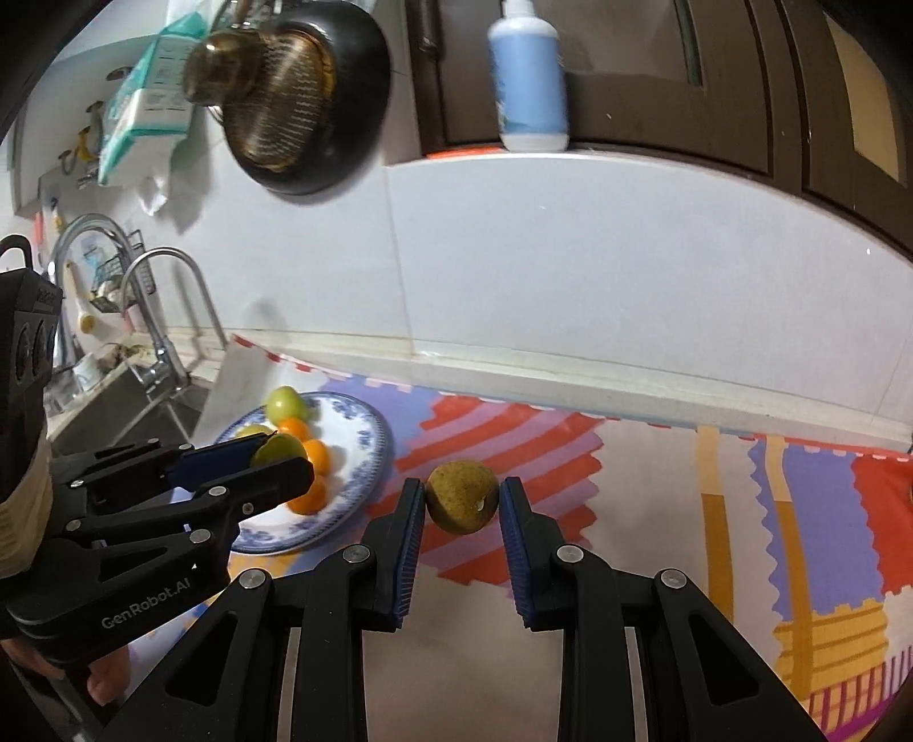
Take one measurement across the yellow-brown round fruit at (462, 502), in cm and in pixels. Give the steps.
Actual size ~ 2.8 cm
Edges: (462, 459), (462, 535)
Size in pixels = 535 - 459 = 76 px
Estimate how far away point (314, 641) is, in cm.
4.8
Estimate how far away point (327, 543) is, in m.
0.249
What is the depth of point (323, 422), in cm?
36.3
